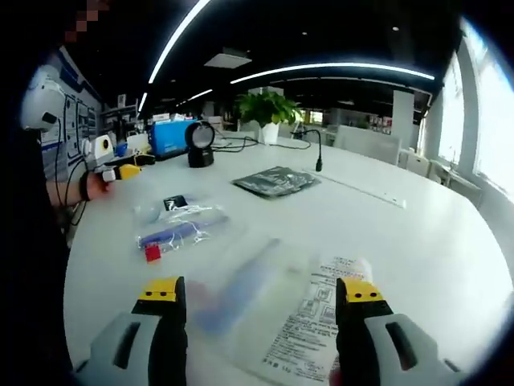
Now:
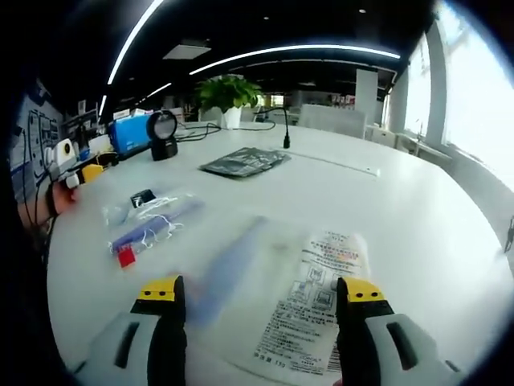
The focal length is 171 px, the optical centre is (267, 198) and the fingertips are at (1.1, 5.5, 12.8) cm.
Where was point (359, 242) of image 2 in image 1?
[364, 265]
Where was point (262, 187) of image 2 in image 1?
[288, 209]
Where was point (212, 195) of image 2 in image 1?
[241, 210]
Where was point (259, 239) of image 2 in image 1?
[277, 258]
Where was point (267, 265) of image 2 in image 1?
[280, 284]
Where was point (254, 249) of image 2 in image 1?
[271, 267]
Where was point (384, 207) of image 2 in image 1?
[401, 241]
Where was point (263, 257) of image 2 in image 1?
[278, 276]
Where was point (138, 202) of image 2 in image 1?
[171, 205]
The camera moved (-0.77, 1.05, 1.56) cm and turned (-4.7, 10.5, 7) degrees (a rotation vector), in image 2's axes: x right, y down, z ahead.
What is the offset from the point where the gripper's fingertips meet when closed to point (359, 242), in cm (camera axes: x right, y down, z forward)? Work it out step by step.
Same point in image 1: (364, 265)
Lens distortion: too large to triangulate
Depth by eye ~ 15.7 cm
Right of the camera ~ 9.8 cm
Down from the camera ~ 4.7 cm
Offset = (right, down, depth) - fingertips = (9.8, 4.7, 15.7) - (1.1, 5.5, 12.8) = (8.7, -0.8, 2.9) cm
If I closed now, would that point be between the fingertips? no
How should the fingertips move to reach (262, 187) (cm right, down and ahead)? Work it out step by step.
Same point in image 1: (288, 209)
Lens distortion: small
Corrected for the turn = (288, 209) rotated by (4.7, -10.5, -7) degrees = (257, 194)
Disparity in y = 194 - 187 = 7 px, too small to triangulate
Depth by eye ~ 26.0 cm
Right of the camera = (x - centre x) * depth / focal length = (262 - 267) * 26.0 / 171 = -0.8 cm
Down from the camera = (y - centre y) * depth / focal length = (187 - 198) * 26.0 / 171 = -1.7 cm
Offset = (right, down, depth) - fingertips = (-0.8, -1.7, 26.0) - (1.1, 5.5, 12.8) = (-1.9, -7.2, 13.2) cm
If I closed now, would that point be between the fingertips? no
